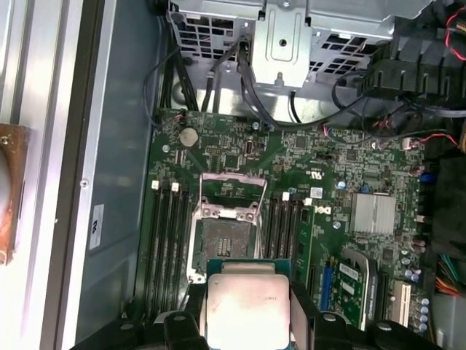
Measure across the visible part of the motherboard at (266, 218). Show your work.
Actual size ~ 30.3 cm
Opposite edges: (142, 213), (417, 226)
Apparent size = sqrt((417 - 142)**2 + (226 - 213)**2) = 275 px
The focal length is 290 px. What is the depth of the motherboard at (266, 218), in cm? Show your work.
Depth = focal length * actual size / apparent size = 290 * 30.3 / 275 = 32.0 cm
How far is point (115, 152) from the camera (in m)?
0.22
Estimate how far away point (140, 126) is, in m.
0.28
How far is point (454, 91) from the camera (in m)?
0.25
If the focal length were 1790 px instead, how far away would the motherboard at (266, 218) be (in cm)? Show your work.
Depth = focal length * actual size / apparent size = 1790 * 30.3 / 275 = 197.2 cm
